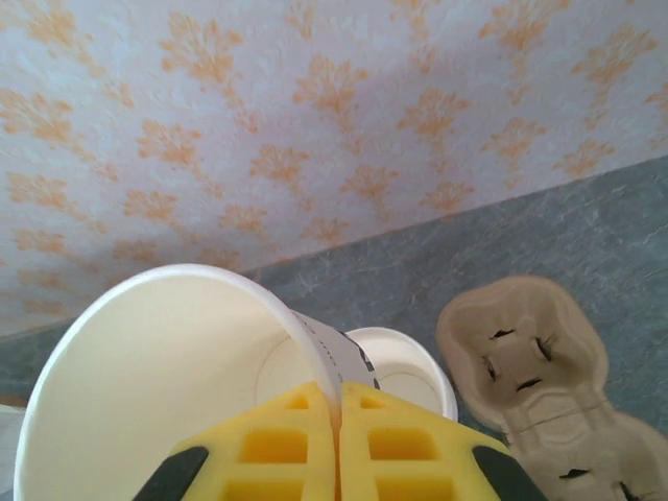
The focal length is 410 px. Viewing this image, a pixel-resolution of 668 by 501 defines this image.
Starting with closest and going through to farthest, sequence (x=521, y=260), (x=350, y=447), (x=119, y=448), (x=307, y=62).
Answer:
(x=350, y=447)
(x=119, y=448)
(x=307, y=62)
(x=521, y=260)

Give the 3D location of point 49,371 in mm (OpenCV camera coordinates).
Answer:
(-76, 32, 106)

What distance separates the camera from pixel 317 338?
0.315ft

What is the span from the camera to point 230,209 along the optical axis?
428 millimetres

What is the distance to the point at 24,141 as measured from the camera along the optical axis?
32.4cm

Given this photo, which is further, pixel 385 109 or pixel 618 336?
pixel 618 336

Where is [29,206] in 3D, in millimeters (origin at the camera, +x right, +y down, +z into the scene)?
(-298, -40, 391)

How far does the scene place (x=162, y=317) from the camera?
120mm

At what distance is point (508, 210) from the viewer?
1.504 ft

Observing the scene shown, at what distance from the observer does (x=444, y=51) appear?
297 millimetres

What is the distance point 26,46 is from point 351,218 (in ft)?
1.029

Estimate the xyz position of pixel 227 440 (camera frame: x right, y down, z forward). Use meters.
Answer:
(-0.018, 0.031, 0.065)

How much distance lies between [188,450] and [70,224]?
0.444m

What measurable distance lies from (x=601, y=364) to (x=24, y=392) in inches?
27.27

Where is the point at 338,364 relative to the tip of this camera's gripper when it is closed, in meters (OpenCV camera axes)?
(0.000, -0.006, 0.007)

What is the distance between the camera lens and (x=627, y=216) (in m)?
0.414

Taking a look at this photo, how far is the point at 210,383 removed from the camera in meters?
0.144

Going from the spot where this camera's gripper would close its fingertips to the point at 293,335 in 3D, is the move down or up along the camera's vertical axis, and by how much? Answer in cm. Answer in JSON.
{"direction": "up", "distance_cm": 1.7}

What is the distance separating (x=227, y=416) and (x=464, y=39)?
285 millimetres

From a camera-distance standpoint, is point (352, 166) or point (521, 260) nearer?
point (352, 166)

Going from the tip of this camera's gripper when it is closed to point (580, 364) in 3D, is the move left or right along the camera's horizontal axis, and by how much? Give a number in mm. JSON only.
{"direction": "right", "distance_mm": 175}

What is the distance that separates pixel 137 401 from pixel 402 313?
0.345 metres

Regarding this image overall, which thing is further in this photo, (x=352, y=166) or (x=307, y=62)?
(x=352, y=166)

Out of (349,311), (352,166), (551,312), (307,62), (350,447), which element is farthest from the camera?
(349,311)

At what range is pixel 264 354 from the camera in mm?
154

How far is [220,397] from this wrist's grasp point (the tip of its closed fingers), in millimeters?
72

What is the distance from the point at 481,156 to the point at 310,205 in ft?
0.592
